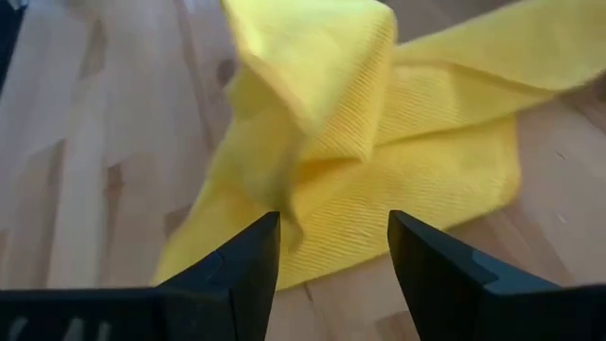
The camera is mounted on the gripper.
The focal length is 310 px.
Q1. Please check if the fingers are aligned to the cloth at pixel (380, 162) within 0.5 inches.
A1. No.

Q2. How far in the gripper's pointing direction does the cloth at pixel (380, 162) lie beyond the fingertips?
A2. Still 5.9 centimeters.

